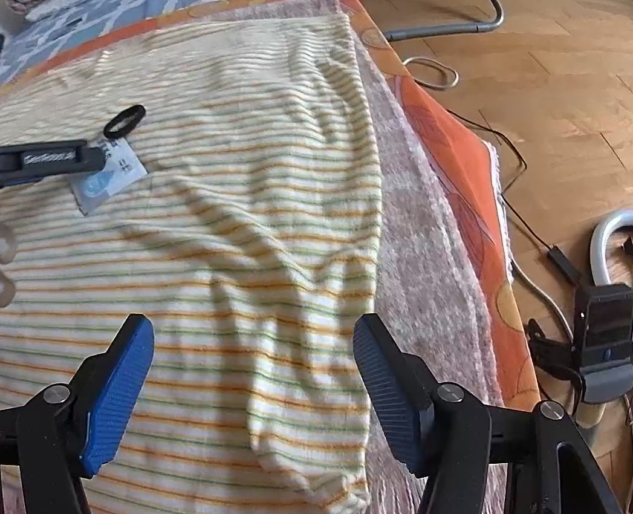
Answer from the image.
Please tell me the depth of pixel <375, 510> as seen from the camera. 13.3 centimetres
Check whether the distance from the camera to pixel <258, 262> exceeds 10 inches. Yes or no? no
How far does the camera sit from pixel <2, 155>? 13.6 centimetres
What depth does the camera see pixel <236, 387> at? 16.4 centimetres
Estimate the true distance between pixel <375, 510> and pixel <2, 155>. 24.8 centimetres
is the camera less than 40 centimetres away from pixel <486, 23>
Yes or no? no
